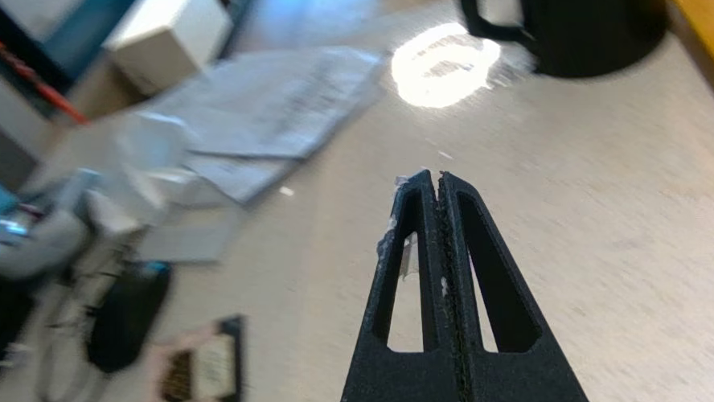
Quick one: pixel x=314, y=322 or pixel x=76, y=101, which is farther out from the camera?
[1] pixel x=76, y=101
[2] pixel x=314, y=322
1
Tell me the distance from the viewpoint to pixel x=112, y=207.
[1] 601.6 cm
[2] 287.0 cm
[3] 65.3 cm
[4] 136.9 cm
3
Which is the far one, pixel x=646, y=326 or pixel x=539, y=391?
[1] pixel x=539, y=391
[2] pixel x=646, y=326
2
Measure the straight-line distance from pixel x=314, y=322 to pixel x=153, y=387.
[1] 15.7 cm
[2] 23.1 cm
1
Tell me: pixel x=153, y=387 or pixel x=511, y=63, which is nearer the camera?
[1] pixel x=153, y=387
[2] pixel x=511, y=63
1
